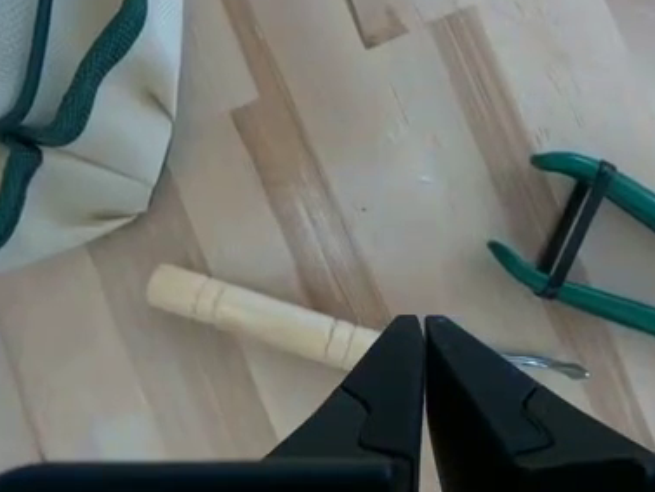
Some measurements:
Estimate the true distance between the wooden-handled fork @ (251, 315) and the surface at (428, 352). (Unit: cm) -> They're about 13.1 cm apart.
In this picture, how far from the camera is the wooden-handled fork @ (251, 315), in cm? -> Depth: 21.2 cm.
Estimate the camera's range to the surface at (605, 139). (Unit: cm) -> 20.0 cm, roughly.
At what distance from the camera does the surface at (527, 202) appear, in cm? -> About 20.5 cm.
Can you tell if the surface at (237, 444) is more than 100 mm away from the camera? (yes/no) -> Yes
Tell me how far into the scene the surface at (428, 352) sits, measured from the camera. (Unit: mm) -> 89 mm or so.
